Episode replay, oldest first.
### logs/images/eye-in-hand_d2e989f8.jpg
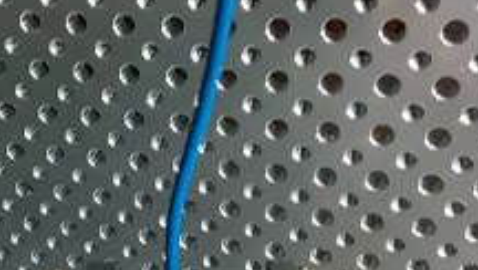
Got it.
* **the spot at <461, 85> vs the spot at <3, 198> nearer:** the spot at <461, 85>
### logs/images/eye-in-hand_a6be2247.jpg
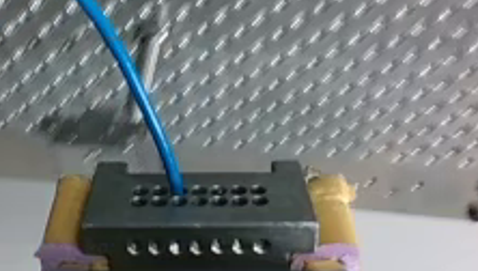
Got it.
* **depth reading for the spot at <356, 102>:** 37.8 cm
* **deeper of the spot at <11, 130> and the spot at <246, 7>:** the spot at <11, 130>
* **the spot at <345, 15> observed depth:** 32.9 cm
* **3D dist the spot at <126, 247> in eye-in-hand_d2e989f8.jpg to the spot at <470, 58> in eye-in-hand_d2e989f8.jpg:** 17.1 cm
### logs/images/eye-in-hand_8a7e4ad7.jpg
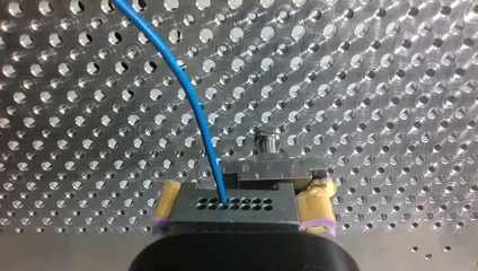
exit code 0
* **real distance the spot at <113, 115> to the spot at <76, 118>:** 2.9 cm
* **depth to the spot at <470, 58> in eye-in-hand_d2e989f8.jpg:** 24.4 cm
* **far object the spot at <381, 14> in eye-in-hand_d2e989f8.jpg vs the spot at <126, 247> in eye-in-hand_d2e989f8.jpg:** the spot at <126, 247> in eye-in-hand_d2e989f8.jpg
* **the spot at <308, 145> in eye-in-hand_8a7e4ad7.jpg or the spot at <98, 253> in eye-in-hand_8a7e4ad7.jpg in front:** the spot at <308, 145> in eye-in-hand_8a7e4ad7.jpg
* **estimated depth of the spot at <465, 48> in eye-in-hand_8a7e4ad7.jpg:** 22.1 cm
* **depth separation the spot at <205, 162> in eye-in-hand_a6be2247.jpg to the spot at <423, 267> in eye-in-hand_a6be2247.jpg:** 7.9 cm
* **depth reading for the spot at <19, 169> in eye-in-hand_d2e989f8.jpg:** 30.4 cm
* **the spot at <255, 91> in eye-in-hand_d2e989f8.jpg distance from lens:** 26.5 cm
